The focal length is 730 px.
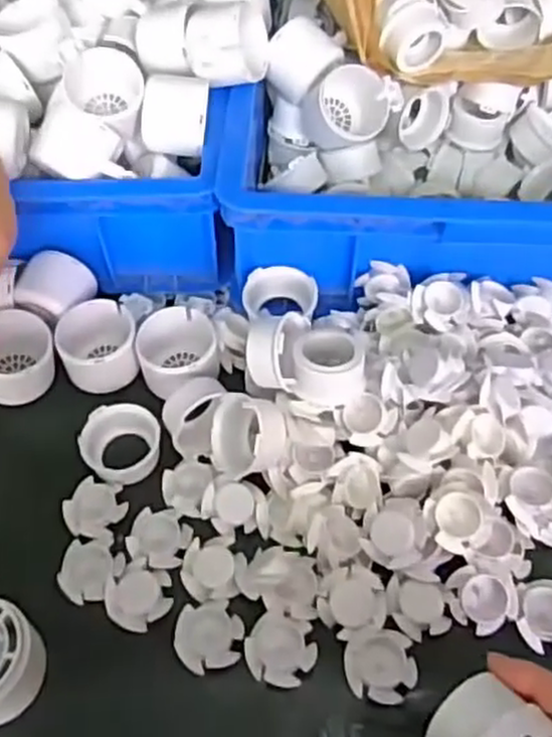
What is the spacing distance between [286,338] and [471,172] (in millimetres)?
257

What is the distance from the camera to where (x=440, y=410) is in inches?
19.20

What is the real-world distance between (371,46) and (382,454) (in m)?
0.335

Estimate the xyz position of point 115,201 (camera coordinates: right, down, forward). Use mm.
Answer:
(-119, -124, 524)

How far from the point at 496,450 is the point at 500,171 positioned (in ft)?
0.850

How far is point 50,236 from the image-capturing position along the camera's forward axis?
55.6 centimetres

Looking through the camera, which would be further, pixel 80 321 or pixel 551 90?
pixel 551 90

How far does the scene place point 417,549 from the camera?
451 millimetres

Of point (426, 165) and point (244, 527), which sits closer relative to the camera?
point (244, 527)

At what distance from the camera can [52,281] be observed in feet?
1.805

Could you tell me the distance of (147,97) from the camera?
1.712 feet

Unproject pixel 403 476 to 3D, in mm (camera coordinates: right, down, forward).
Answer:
(81, 67, 478)

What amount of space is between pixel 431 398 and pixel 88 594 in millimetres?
250

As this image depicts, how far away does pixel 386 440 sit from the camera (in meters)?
0.495

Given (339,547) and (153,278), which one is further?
(153,278)

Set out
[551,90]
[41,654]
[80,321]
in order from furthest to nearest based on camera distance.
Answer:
[551,90], [80,321], [41,654]

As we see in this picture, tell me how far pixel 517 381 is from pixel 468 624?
0.534 ft

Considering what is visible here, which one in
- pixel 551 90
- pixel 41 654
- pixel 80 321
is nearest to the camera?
pixel 41 654

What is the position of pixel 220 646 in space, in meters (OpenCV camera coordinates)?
(-0.034, 0.162, 0.444)

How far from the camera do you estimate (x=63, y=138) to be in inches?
20.26

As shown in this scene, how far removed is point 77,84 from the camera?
0.542 metres

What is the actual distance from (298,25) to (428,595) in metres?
0.431

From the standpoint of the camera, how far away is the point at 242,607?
17.86 inches
